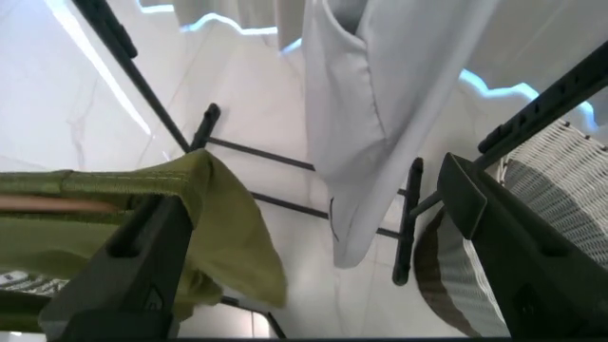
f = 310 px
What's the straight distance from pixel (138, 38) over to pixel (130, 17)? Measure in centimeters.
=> 12.2 centimeters.
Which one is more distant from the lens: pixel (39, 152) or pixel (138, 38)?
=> Pixel (138, 38).
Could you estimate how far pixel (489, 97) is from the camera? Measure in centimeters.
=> 117.4 centimeters.
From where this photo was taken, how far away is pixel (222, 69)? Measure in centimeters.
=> 117.1 centimeters.
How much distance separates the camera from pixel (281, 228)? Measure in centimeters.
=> 94.3 centimeters.
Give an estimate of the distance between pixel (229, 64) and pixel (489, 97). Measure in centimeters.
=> 101.6 centimeters.
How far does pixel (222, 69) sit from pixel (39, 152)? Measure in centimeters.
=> 67.9 centimeters.
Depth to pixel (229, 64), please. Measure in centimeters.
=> 118.2 centimeters.
